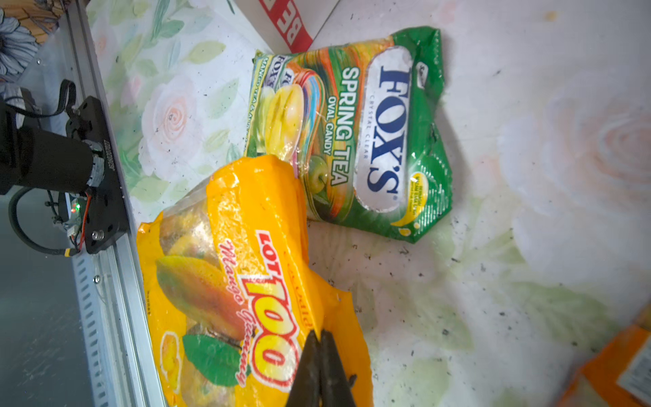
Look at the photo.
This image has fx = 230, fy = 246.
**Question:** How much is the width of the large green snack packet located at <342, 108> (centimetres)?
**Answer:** 13.9 cm

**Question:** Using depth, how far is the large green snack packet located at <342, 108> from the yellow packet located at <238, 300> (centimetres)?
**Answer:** 12.5 cm

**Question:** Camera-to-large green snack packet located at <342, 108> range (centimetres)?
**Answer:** 15.2 cm

